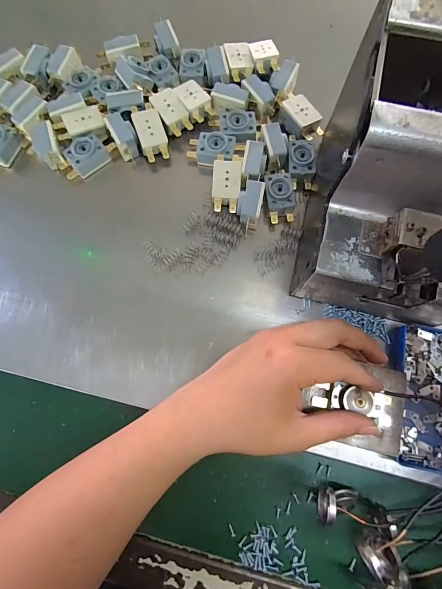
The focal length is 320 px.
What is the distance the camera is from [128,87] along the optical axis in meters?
0.328

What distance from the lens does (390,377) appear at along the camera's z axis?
9.87 inches

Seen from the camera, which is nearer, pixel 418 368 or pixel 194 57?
pixel 418 368

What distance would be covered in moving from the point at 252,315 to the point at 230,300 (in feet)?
0.082

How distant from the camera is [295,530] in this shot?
0.266 m

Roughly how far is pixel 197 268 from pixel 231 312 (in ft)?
0.173

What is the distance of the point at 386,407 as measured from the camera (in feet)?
0.808

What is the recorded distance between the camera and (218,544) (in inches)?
10.50

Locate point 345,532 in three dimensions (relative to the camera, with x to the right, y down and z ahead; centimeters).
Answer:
(10.6, 20.4, 26.9)

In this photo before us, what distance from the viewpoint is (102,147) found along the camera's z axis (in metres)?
0.319

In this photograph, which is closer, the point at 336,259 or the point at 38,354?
the point at 336,259

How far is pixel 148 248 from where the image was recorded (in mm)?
298

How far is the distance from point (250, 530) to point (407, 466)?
0.141 m

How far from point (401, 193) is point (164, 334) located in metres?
0.216

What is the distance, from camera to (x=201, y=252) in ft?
0.985

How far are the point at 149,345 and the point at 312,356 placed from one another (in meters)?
0.148

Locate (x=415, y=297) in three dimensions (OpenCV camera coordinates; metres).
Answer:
(0.136, 0.002, 0.220)

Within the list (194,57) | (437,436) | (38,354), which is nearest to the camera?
(437,436)

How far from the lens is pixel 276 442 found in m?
0.208

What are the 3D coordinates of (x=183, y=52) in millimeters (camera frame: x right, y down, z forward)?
(-40, -262, 340)

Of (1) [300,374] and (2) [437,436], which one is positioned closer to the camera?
(1) [300,374]

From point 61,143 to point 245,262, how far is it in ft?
0.761

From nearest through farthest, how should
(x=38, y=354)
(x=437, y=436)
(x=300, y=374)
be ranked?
(x=300, y=374) → (x=437, y=436) → (x=38, y=354)
